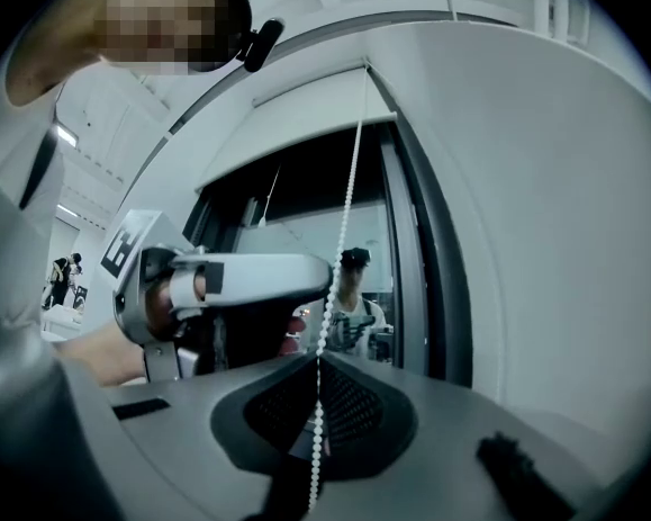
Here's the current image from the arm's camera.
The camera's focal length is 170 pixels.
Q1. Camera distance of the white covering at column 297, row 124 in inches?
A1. 19.0

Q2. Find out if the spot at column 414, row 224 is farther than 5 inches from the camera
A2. Yes

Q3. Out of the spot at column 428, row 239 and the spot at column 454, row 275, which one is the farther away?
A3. spot at column 428, row 239

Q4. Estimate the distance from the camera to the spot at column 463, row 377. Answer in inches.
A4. 5.4

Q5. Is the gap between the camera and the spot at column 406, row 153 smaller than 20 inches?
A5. Yes

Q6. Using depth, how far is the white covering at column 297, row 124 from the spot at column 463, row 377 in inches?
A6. 28.7

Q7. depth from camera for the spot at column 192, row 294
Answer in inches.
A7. 3.4

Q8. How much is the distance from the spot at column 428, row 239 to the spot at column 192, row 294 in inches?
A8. 10.9

